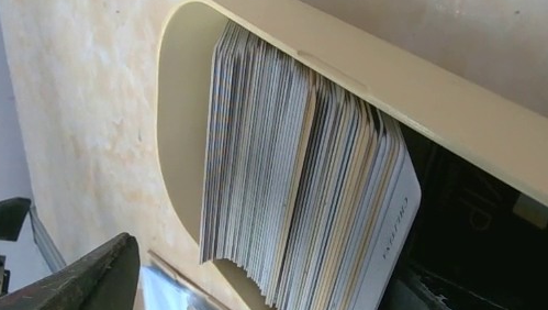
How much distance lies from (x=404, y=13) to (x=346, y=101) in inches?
1.83

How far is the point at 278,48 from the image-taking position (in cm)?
13.8

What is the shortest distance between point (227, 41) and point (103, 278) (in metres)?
0.08

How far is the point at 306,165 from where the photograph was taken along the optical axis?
13.5 cm

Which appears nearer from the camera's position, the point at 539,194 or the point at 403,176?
the point at 539,194

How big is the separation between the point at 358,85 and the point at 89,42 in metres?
0.34

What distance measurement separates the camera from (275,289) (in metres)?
0.16

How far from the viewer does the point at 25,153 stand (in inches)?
30.15

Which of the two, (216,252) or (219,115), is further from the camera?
(216,252)

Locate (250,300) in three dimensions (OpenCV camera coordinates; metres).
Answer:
(-0.009, 0.054, 0.174)

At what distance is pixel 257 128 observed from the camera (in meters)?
0.15

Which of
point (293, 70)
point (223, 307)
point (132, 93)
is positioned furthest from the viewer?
point (132, 93)

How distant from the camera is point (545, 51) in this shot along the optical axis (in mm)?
119

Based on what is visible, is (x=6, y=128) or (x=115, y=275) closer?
(x=115, y=275)

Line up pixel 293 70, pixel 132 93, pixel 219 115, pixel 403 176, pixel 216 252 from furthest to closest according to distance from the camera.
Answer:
pixel 132 93
pixel 216 252
pixel 219 115
pixel 293 70
pixel 403 176

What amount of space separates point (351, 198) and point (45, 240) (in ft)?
2.67

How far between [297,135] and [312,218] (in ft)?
0.08

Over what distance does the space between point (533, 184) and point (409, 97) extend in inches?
1.34

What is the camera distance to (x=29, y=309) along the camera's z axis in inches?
3.23

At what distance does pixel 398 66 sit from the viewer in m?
0.13

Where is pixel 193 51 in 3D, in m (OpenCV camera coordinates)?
(-0.032, -0.041, 0.190)

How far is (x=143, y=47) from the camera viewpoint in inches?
12.07

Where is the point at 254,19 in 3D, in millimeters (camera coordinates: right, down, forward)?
(-6, -40, 143)
